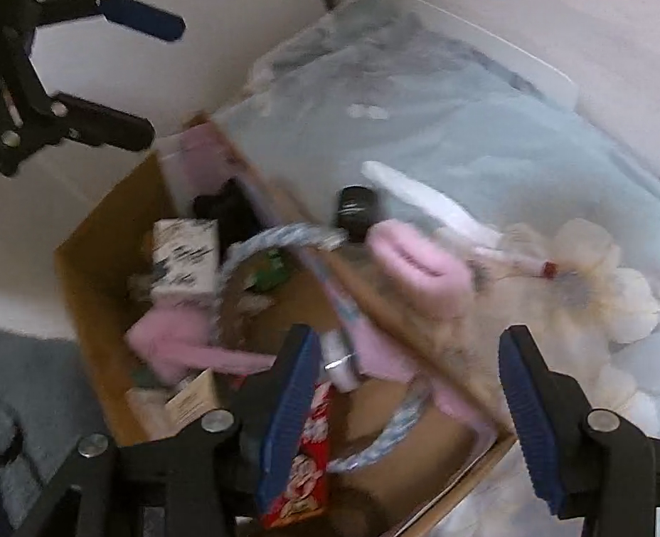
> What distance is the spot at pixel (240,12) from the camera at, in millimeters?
~420 millimeters
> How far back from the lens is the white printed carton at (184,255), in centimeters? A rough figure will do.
~30 centimeters
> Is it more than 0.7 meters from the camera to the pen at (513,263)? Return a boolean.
False
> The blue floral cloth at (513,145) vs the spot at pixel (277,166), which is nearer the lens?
The blue floral cloth at (513,145)
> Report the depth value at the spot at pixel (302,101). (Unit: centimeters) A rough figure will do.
~42 centimeters
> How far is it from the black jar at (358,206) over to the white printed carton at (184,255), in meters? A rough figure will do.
~0.13 meters
